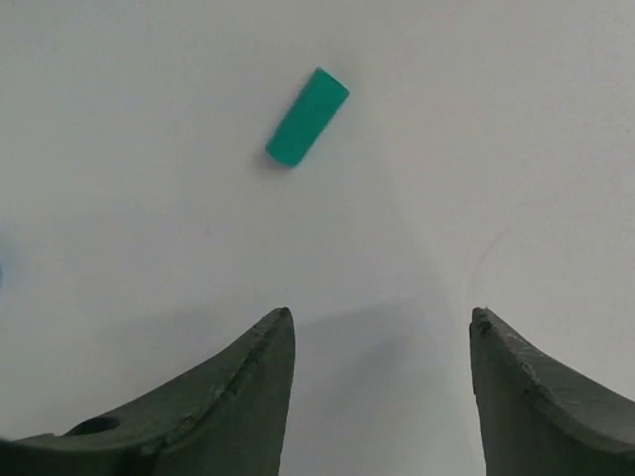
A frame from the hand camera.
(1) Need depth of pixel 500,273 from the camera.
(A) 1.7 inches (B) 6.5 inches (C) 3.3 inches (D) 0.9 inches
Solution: B
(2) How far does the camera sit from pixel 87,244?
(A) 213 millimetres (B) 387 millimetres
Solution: A
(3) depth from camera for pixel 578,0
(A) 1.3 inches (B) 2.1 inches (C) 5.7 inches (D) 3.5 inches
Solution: C
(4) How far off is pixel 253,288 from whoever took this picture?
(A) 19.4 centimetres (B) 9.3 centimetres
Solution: A
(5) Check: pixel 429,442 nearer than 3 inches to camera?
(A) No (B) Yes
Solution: A
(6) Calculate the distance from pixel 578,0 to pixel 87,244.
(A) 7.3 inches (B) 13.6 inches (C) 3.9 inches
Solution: A
